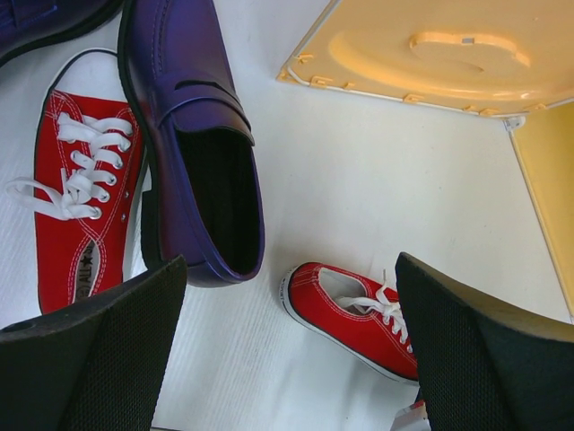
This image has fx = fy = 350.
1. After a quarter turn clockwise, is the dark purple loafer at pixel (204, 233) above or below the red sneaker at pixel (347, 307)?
above
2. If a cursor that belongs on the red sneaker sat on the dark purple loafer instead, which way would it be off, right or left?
left
